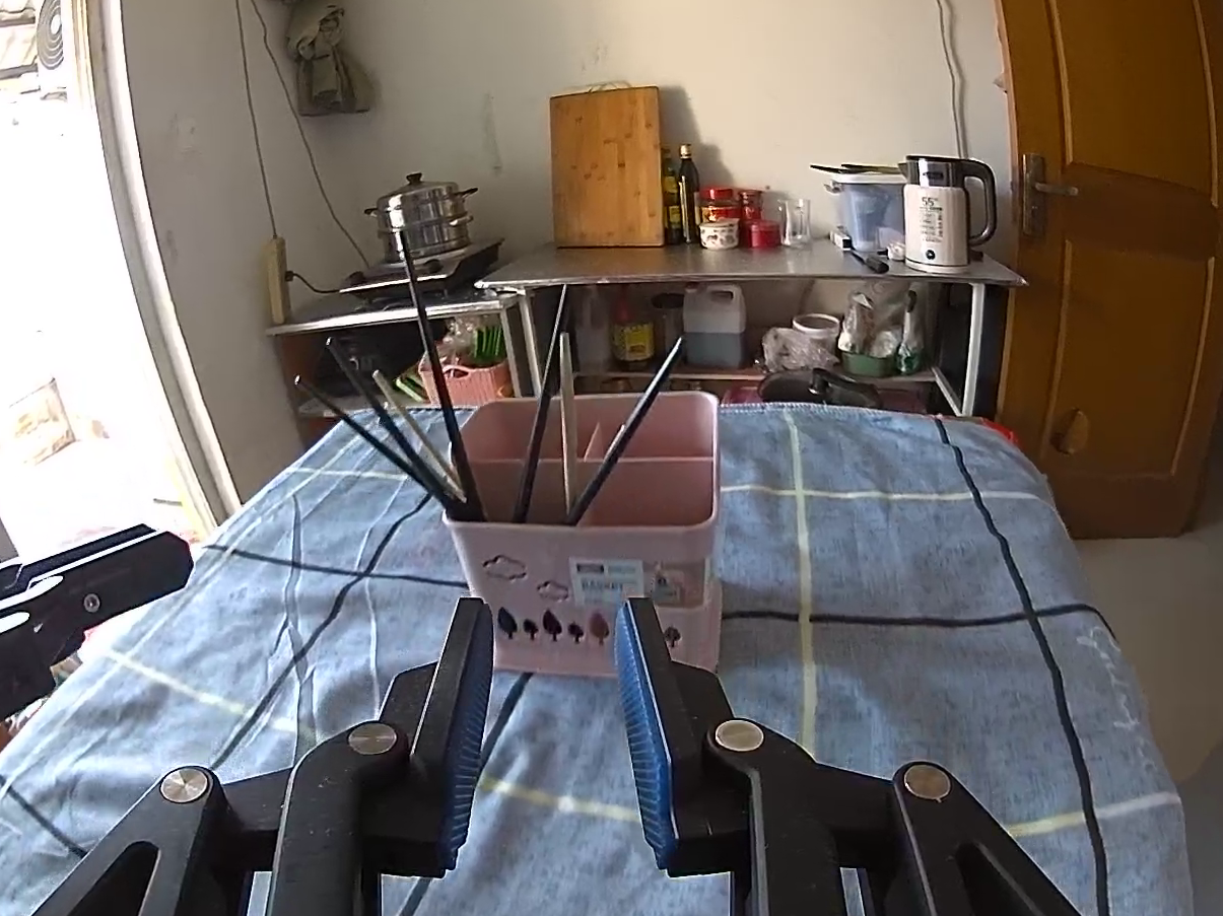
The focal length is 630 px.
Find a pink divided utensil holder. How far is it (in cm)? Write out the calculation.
Location: (555, 584)
Edge pixels: (453, 536), (716, 533)
Apparent span = sqrt((716 - 453)^2 + (536 - 533)^2) = 263 px
Real span: about 13.9 cm
Distance from the camera = focal length * real span / apparent span = 630 * 13.9 / 263 = 33.3 cm
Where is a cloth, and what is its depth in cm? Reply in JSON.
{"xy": [883, 630], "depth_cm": 34.1}
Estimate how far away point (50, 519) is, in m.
2.281
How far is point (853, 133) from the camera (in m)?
1.317
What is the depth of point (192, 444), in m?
1.454
